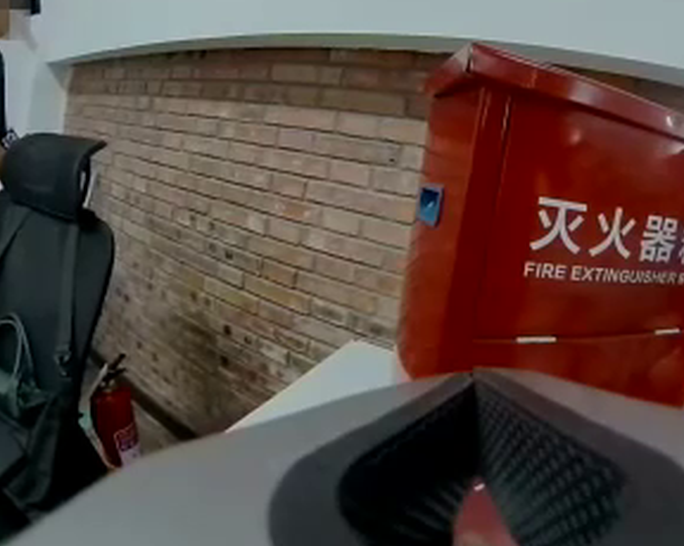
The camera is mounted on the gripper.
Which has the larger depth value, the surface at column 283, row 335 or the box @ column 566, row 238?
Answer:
the surface at column 283, row 335
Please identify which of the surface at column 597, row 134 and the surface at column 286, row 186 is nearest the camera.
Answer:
the surface at column 597, row 134
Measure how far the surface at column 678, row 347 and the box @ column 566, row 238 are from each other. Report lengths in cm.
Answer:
approximately 21.5 cm
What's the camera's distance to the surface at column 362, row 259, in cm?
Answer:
approximately 87.1 cm
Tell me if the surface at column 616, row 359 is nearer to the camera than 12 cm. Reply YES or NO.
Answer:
NO
